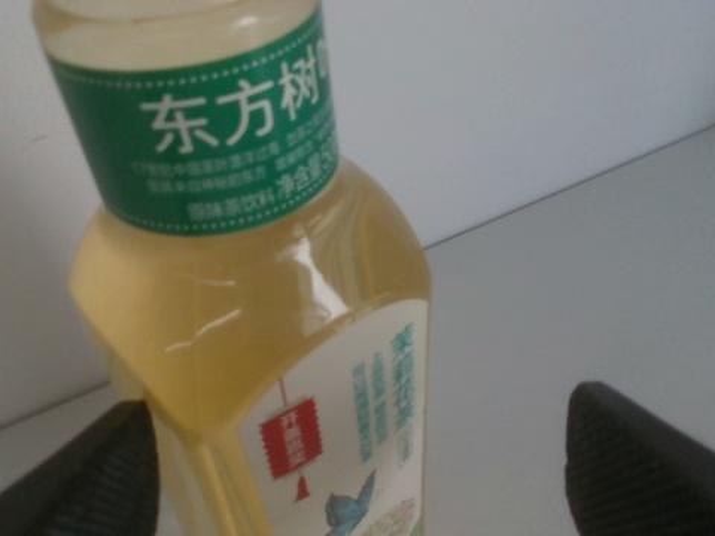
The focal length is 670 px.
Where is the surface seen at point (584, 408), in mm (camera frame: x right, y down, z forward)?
(37, 23, 111)

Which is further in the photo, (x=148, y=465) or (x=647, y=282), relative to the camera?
(x=647, y=282)

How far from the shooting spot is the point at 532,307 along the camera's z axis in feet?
0.95

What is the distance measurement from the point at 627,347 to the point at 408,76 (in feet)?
0.45

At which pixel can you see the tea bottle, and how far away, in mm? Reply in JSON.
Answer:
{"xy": [259, 311], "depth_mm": 113}

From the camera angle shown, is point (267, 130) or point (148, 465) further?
point (267, 130)

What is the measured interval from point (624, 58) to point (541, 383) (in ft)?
0.53

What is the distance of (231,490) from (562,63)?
243 mm

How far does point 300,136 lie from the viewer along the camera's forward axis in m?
0.23

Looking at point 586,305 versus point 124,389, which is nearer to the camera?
point 124,389

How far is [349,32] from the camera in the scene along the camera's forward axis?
0.784ft

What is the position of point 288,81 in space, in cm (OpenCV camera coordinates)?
(-2.3, -6.2, 22.4)

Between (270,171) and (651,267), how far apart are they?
184mm

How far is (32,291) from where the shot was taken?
237 millimetres

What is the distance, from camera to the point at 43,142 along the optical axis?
0.687 feet

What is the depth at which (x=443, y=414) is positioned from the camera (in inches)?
9.89

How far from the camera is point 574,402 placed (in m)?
0.12

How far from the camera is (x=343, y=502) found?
0.475ft
